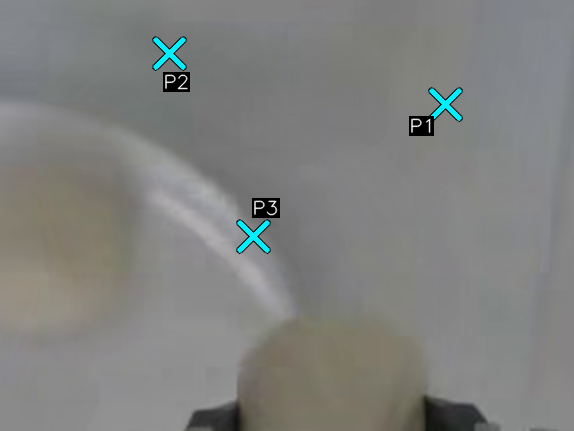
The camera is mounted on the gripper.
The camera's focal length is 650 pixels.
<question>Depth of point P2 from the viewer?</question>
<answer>Somewhere near 33.8 cm.</answer>
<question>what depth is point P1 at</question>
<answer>Maybe 39.6 cm.</answer>
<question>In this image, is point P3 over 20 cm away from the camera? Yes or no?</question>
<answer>yes</answer>
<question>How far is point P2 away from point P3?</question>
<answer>Best guess: 10.2 cm.</answer>
